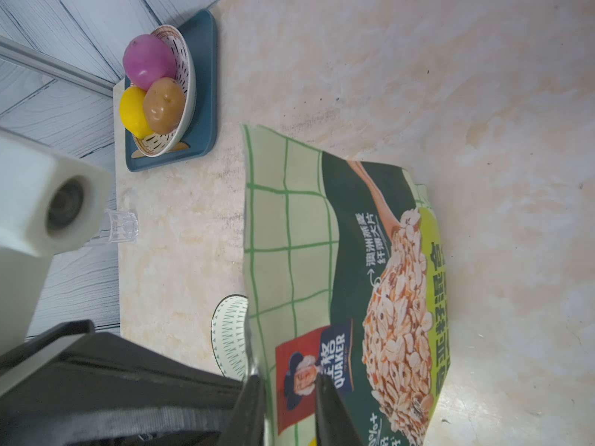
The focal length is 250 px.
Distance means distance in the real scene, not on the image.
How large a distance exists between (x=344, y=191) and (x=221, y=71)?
0.384 m

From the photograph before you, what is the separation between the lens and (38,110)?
568 millimetres

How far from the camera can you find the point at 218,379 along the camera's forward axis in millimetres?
95

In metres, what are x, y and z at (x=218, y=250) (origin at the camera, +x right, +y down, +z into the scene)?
(-0.138, 0.045, 0.429)

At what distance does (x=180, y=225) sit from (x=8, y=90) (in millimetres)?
464

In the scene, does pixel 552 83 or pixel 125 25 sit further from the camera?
pixel 125 25

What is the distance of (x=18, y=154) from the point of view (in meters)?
0.063

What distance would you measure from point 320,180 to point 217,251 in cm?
34.6

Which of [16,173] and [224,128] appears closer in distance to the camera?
[16,173]

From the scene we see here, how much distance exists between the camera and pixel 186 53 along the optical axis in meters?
0.392

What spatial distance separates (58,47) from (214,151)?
41.3cm

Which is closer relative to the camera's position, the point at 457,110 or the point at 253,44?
the point at 457,110

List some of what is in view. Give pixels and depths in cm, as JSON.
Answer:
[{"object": "bowl", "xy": [230, 336], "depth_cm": 34.7}]

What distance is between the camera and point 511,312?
21.0cm

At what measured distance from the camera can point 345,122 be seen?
29.9cm

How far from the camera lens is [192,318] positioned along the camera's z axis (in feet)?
1.539

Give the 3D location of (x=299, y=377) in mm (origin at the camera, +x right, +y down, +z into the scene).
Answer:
(1, 60, 101)

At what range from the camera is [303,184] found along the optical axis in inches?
4.63
